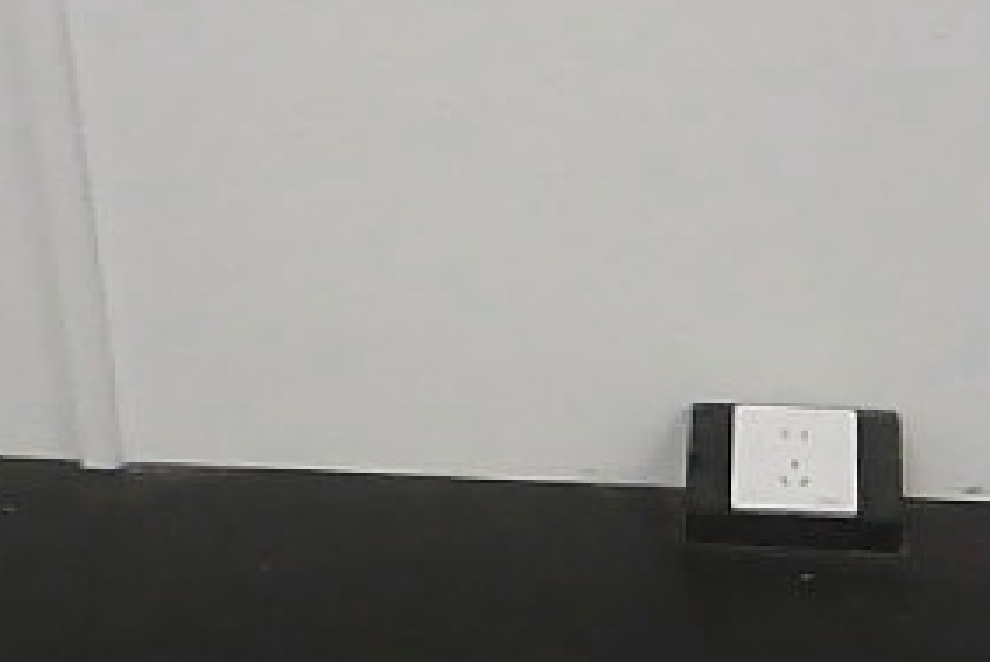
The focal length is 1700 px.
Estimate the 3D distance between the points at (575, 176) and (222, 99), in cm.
24.3
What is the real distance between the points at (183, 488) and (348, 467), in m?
0.12
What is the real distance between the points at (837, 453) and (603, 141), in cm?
26.2
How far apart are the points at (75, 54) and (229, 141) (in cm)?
11.6
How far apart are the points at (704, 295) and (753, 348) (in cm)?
5.2
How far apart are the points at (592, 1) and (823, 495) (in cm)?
35.6
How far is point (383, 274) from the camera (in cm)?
118.4
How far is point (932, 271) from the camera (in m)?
1.15
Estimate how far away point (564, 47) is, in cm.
110.8
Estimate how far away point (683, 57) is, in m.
1.11
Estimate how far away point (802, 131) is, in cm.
111.8
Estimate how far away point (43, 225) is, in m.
1.19
